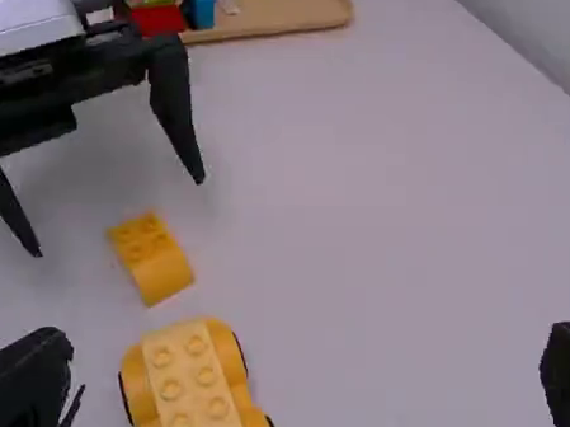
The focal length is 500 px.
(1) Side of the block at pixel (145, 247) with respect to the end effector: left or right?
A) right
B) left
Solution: B) left
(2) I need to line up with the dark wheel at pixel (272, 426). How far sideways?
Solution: Left by 0.7 inches
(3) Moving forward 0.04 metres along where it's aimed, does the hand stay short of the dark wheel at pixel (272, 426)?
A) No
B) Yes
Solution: B) Yes
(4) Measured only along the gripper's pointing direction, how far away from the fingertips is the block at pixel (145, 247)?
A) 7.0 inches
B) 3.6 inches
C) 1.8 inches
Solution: A) 7.0 inches
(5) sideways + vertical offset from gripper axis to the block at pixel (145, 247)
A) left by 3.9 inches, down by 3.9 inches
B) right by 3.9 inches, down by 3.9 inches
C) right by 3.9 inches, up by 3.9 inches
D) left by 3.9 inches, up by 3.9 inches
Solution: A) left by 3.9 inches, down by 3.9 inches
